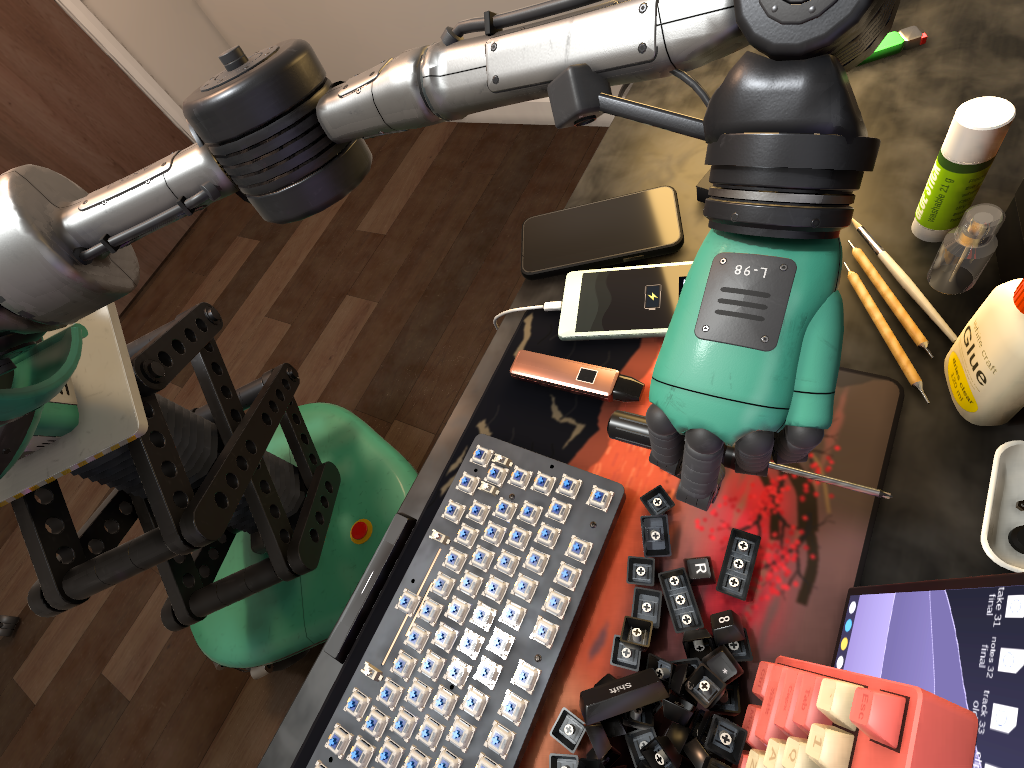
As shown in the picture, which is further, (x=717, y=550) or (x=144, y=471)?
(x=144, y=471)

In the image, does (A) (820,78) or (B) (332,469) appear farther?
(B) (332,469)

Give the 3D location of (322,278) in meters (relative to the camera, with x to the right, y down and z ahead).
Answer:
(-0.637, -0.355, 1.841)

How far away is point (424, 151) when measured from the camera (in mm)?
1992

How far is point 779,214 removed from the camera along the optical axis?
0.217m

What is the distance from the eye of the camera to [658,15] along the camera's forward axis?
0.235 m

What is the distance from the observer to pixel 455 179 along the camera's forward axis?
185.8 cm

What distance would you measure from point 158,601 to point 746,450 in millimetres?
1667

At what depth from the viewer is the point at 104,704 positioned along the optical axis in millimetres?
1341

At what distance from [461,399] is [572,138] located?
1519 millimetres

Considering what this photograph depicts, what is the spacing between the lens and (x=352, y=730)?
1.208ft

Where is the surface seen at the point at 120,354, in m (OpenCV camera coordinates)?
(-0.473, -0.036, 0.661)

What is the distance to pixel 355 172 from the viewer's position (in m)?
0.381

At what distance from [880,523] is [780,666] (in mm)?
122

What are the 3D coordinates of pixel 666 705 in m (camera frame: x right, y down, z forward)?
(0.090, 0.187, 0.318)

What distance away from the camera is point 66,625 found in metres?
1.498

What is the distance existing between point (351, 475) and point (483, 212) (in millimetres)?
991

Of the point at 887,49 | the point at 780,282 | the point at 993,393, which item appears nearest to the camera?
the point at 780,282

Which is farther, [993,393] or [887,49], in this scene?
[887,49]

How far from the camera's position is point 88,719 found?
4.383ft

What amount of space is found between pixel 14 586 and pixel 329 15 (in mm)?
2055

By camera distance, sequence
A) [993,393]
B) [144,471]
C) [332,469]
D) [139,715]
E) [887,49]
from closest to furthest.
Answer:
[993,393], [887,49], [144,471], [332,469], [139,715]

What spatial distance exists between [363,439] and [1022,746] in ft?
3.506
